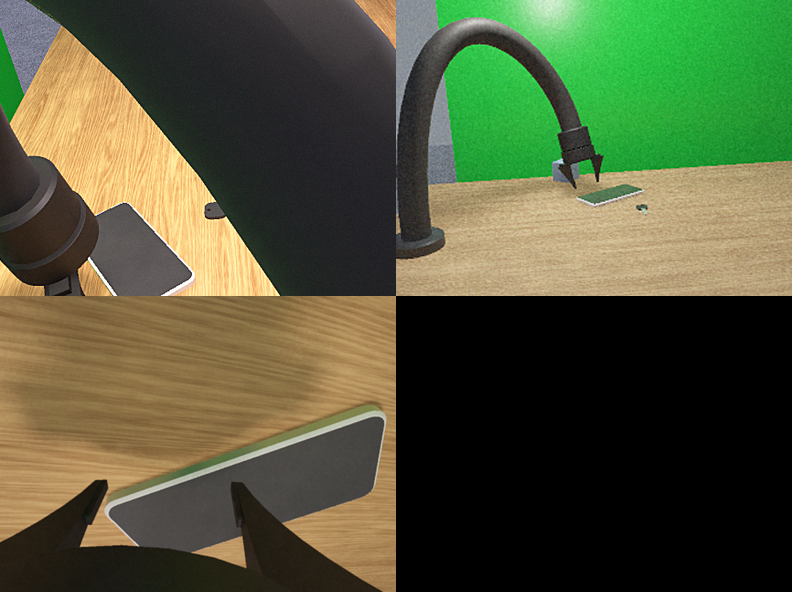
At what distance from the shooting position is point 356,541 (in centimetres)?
22.8

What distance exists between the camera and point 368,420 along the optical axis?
12.6 centimetres

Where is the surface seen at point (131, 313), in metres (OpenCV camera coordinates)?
(-0.022, -0.043, 0.088)

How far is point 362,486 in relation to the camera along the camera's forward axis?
161 millimetres

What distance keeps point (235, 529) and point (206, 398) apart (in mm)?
92

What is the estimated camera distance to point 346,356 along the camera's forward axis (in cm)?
11.1

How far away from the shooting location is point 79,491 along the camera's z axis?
13.8 cm

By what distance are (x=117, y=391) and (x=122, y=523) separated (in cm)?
7.5

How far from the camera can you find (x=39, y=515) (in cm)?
14.6

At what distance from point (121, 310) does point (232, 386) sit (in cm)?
5.0

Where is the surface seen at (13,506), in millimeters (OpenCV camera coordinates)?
(-91, 31, 138)

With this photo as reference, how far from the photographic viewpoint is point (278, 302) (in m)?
0.09

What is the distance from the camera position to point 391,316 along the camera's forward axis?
103 millimetres

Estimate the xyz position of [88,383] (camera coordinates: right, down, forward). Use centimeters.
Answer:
(-4.1, -2.2, 10.2)

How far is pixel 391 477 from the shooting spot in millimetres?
174
